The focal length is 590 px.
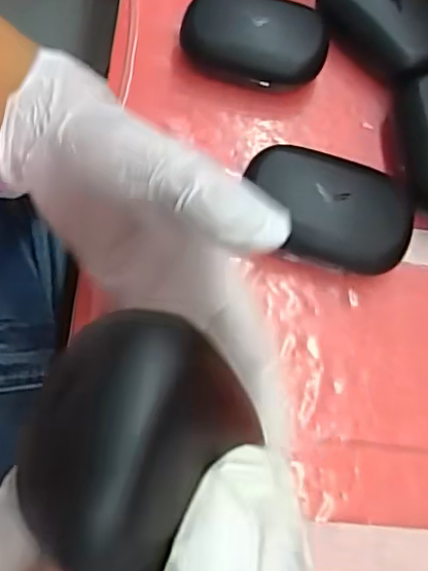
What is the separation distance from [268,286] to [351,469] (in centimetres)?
8.9

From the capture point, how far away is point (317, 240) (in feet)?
0.998

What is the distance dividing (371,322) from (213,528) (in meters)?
0.211

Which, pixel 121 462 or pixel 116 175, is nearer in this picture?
pixel 121 462

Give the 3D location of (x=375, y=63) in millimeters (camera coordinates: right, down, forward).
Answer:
(97, -134, 346)

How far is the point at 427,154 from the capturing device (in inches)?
12.64

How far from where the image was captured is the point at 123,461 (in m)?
0.132

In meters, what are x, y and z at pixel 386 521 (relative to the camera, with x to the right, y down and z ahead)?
(0.074, 0.098, 0.309)

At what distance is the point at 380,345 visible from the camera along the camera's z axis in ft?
1.066

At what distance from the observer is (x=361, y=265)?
0.309 meters

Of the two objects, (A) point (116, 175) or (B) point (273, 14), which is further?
(B) point (273, 14)

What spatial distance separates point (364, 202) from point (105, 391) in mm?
206

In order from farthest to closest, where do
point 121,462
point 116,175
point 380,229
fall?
point 380,229
point 116,175
point 121,462

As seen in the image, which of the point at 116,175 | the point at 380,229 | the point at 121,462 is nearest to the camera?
the point at 121,462

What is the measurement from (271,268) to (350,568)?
132mm

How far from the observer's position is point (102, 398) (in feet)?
0.430

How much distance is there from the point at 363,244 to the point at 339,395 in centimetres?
7.4

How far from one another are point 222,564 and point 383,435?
0.201m

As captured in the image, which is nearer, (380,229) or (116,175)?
(116,175)

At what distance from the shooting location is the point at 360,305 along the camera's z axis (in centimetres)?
32.6

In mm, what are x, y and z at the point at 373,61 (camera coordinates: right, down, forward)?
(96, -135, 346)

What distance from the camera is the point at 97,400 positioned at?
0.431 feet

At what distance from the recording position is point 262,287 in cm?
32.5
